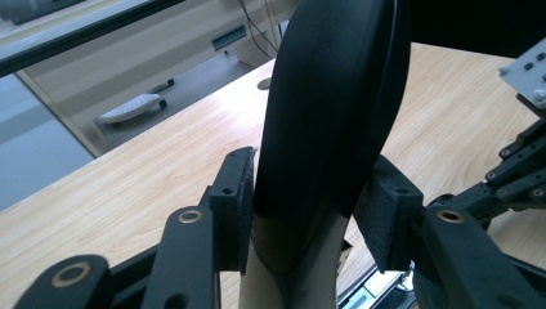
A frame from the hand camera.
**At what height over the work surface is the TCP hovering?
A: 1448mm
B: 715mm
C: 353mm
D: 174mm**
D

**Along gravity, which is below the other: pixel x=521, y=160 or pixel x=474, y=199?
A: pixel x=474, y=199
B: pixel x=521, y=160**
A

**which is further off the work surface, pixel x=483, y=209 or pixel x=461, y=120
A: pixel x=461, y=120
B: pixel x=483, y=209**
B

